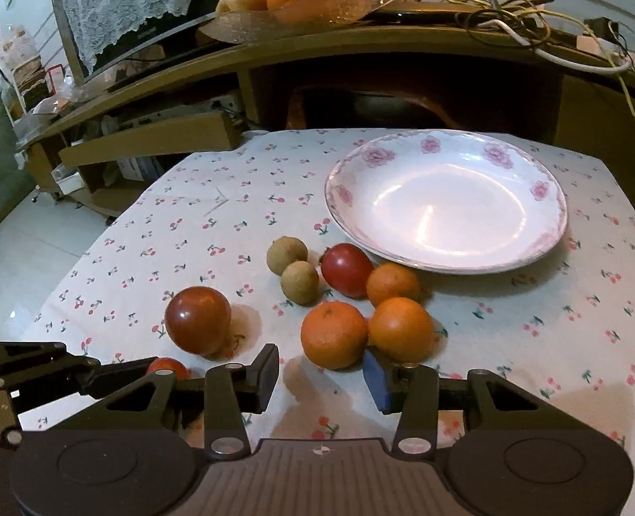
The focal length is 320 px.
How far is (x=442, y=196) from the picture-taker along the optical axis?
24.1cm

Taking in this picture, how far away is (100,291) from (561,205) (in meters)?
0.387

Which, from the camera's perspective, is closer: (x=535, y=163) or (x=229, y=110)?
(x=535, y=163)

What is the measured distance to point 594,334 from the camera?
13.2 centimetres

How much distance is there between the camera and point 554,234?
0.514 feet

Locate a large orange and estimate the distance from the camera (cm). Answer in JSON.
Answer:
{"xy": [333, 334], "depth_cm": 15.1}

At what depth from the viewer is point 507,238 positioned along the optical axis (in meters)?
0.194

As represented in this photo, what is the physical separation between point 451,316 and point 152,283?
0.228 metres

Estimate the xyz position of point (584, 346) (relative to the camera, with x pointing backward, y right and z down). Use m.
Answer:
(-0.130, 0.154, 0.049)

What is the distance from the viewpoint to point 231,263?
0.242m

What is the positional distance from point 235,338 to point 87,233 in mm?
1024

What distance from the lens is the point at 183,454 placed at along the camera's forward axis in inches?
1.90

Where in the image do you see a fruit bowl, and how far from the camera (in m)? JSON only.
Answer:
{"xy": [295, 10], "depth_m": 0.266}

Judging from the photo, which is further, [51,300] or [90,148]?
[90,148]

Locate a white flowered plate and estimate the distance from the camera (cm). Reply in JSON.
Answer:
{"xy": [540, 191], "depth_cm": 19.7}

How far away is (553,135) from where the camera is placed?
28.5 cm

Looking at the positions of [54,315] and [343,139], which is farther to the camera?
[343,139]

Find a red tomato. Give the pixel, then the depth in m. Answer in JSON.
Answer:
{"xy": [346, 269], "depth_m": 0.188}

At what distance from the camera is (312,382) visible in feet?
0.527

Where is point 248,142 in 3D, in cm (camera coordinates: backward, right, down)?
(-41.4, -9.6, -16.1)

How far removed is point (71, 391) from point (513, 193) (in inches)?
13.10
